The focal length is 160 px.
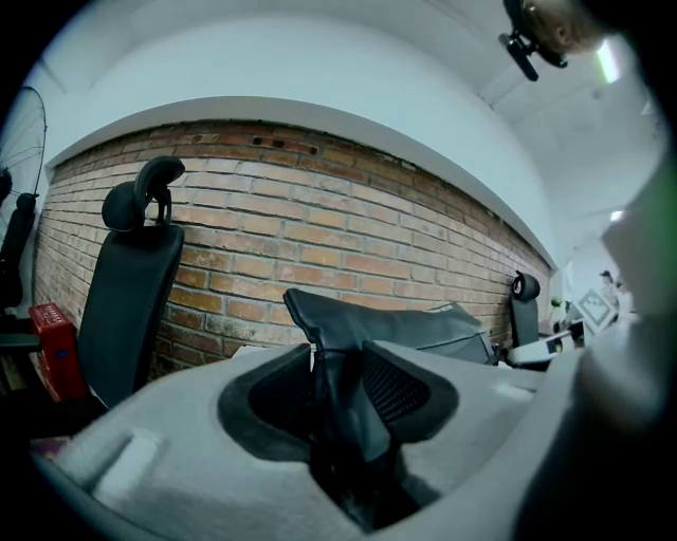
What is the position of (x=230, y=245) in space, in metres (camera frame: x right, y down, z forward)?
(-0.292, -0.063, 0.381)

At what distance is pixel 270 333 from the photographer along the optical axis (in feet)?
1.29

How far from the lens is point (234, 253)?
15.16 inches

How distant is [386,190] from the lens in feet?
1.65

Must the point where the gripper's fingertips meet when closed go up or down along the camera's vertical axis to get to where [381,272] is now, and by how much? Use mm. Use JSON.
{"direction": "up", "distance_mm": 44}

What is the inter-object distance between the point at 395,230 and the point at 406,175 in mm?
242

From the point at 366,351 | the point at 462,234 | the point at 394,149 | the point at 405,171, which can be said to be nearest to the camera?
the point at 366,351

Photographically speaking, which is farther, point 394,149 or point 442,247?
point 442,247

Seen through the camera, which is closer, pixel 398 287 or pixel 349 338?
pixel 349 338

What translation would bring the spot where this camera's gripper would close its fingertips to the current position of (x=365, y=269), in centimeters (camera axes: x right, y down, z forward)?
(7.2, -5.1, 35.8)

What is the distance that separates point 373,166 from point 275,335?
0.62 m

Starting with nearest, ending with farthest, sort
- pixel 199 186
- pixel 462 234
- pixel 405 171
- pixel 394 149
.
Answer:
pixel 199 186
pixel 394 149
pixel 405 171
pixel 462 234

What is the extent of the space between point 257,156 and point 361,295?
53.6 cm

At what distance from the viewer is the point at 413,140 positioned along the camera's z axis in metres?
0.39

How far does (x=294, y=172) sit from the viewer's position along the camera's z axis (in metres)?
0.43

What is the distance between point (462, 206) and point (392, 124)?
50.1 cm

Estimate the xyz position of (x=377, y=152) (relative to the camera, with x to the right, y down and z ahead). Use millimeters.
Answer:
(143, -430, 503)

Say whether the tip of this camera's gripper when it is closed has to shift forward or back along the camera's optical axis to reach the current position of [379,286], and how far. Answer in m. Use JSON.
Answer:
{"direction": "forward", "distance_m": 0.366}

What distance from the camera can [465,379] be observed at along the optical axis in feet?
0.14

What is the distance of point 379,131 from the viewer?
15.22 inches

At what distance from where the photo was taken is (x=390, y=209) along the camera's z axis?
0.50 meters

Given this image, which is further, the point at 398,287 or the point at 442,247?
the point at 442,247

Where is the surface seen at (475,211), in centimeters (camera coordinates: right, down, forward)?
(68.7, -28.8, 63.0)

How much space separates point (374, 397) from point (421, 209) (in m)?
0.62

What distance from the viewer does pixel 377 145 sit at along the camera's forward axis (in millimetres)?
447

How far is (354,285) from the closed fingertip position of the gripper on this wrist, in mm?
350

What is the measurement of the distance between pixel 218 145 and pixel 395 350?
690 mm
